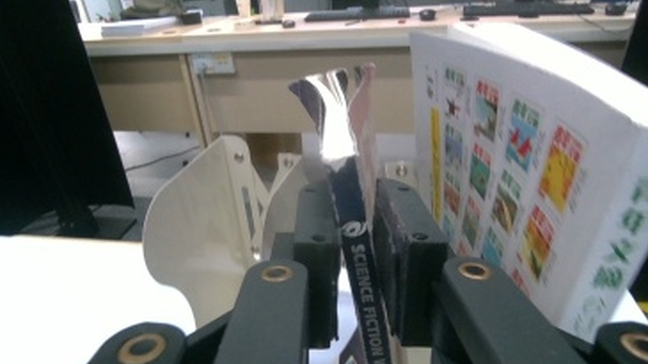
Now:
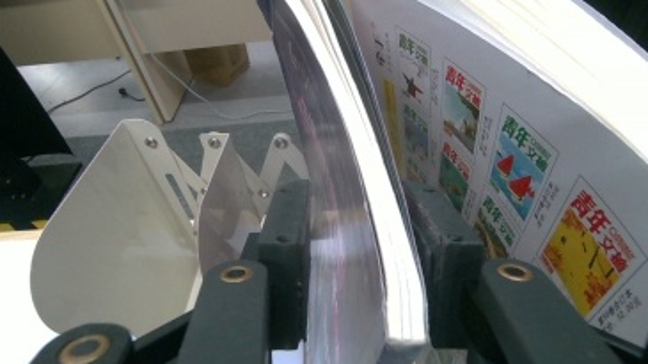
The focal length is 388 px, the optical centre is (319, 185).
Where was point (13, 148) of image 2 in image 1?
[85, 196]
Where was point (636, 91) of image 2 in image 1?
[590, 70]
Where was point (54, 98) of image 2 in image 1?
[126, 162]
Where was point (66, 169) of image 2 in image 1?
[122, 223]
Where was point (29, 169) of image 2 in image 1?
[92, 218]
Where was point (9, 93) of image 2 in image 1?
[98, 148]
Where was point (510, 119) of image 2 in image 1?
[516, 101]
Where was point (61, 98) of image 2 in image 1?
[132, 163]
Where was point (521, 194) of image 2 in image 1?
[524, 153]
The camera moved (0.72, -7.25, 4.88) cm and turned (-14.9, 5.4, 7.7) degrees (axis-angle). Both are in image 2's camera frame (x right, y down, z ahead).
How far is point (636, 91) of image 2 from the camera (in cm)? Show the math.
Same point in image 1: (590, 70)
Lens distortion: small
With the camera's turn undone = (590, 70) rotated by (14.9, -5.4, -7.7) degrees = (544, -78)
Disparity in y = -78 - 91 = -169 px
Pixels from centre = -78 - 185 = -263 px
Depth = (focal length * move down - pixels from centre * move ahead) / disparity = (388 * (-7.25) - (-263) * 4.88) / (-169) = (-2813 - (-1283.44)) / (-169) = -1529.56 / (-169) = 9.1 cm
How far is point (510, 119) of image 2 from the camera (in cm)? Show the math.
Same point in image 1: (516, 101)
Lens distortion: small
With the camera's turn undone = (516, 101) rotated by (14.9, -5.4, -7.7) degrees = (469, -33)
Disparity in y = -33 - 119 = -152 px
Pixels from centre = -33 - 185 = -218 px
Depth = (focal length * move down - pixels from centre * move ahead) / disparity = (388 * (-7.25) - (-218) * 4.88) / (-152) = (-2813 - (-1063.84)) / (-152) = -1749.16 / (-152) = 11.5 cm
